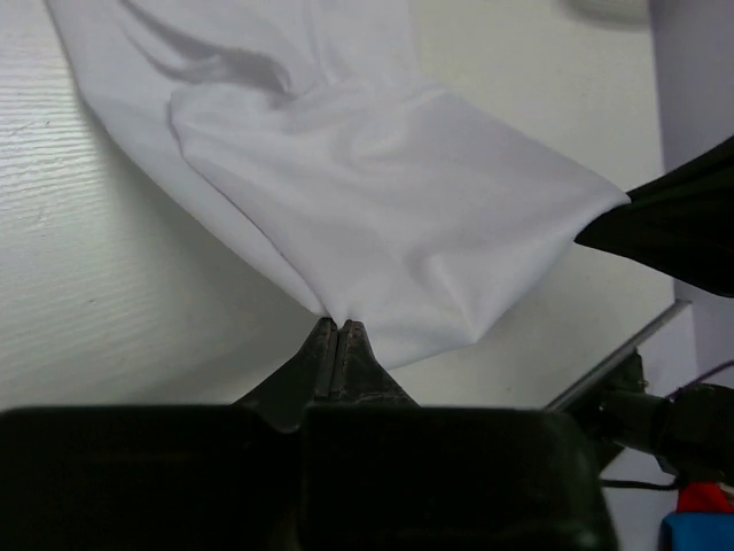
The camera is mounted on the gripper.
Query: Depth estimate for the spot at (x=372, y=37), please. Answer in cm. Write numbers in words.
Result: thirty centimetres
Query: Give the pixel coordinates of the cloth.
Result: (x=379, y=207)
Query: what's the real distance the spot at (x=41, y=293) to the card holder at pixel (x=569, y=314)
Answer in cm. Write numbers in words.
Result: card holder not found
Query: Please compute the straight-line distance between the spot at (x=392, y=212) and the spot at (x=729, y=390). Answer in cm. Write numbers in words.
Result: forty-one centimetres
